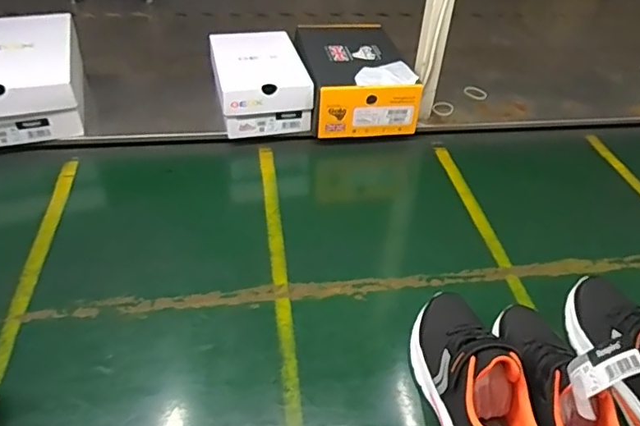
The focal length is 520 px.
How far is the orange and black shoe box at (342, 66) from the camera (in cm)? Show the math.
Opposite edges: (296, 28), (414, 132)
Real size ~ 33.4 cm
Apparent size = sqrt((414 - 296)**2 + (132 - 28)**2) = 157 px
Distance = focal length * real size / apparent size = 520 * 33.4 / 157 = 110.6 cm
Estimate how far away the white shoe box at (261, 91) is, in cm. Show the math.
Opposite edges: (261, 31), (261, 137)
Real size ~ 21.6 cm
Apparent size = 137 - 31 = 106 px
Distance = focal length * real size / apparent size = 520 * 21.6 / 106 = 106.0 cm
